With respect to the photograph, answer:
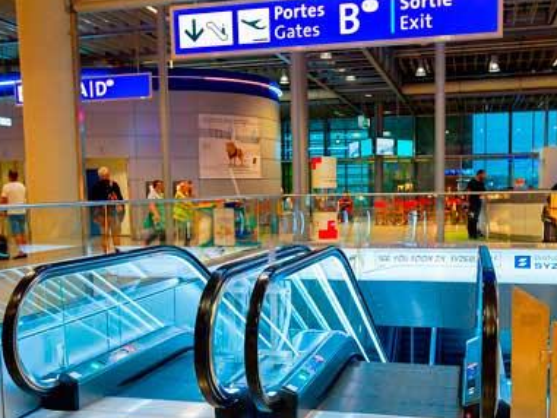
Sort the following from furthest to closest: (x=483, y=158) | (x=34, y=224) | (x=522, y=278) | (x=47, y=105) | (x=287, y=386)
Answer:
(x=483, y=158)
(x=522, y=278)
(x=47, y=105)
(x=34, y=224)
(x=287, y=386)

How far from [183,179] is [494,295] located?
12131 millimetres

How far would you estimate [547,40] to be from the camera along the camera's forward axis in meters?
18.0

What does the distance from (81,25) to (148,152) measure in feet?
11.1

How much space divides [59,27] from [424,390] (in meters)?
5.24

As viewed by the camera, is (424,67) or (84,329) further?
(424,67)

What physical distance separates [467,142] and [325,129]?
276 inches

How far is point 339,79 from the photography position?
2302 centimetres

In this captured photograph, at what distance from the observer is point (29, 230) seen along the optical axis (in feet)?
18.8

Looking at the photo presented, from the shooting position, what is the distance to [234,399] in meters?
3.97

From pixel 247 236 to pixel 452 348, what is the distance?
25.1 ft

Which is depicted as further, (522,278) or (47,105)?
(522,278)

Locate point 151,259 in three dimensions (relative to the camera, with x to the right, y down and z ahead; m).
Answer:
(-1.21, 0.48, 5.99)

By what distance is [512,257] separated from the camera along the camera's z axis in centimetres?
1031

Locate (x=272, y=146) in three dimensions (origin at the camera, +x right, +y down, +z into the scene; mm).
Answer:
(-168, -1714, 17555)

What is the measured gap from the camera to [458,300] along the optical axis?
445 inches

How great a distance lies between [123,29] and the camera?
48.9 ft

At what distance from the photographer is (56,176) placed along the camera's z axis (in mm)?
6956

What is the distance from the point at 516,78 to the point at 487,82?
0.98m

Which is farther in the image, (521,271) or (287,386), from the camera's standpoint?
(521,271)

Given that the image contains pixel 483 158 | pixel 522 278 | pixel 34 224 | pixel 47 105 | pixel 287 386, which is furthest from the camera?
pixel 483 158

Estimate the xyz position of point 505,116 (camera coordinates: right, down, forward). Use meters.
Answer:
(10.02, -4.10, 28.48)

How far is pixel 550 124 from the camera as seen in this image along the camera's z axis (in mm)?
28130
